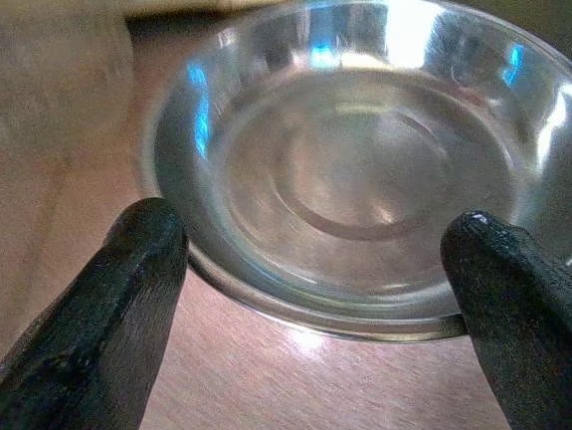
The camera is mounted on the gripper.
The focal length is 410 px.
depth of the surface at (330,382):
12.3 cm
the surface at (374,297) depth from viewpoint:
13.2 cm
measured depth of the surface at (481,132):
16.9 cm
camera depth of the surface at (571,287):
6.6 cm
